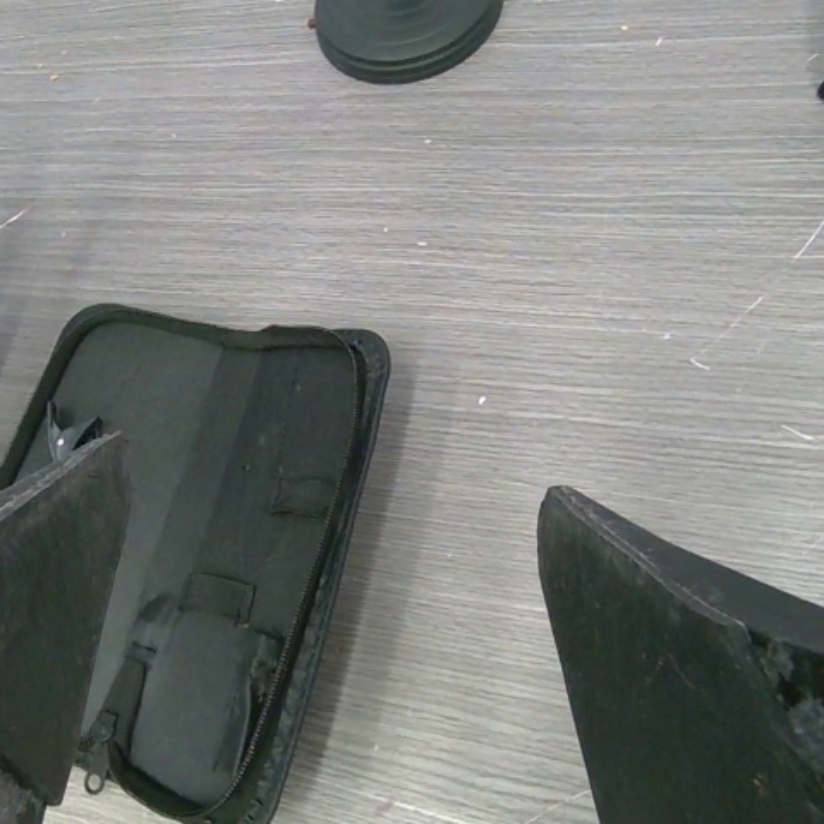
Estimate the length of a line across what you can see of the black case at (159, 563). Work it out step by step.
True size ~ 21.3 cm
Edges: (106, 777), (218, 328)
Size in the image = sqrt((218 - 106)**2 + (777 - 328)**2) = 463 px
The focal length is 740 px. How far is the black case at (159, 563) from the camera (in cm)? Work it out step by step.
Depth = focal length * true size / size in the image = 740 * 21.3 / 463 = 34.0 cm
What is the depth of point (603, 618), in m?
0.11
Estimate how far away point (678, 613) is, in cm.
8.6
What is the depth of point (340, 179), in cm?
40.7
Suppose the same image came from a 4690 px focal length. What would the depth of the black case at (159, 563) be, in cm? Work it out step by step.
Depth = focal length * true size / size in the image = 4690 * 21.3 / 463 = 215.8 cm
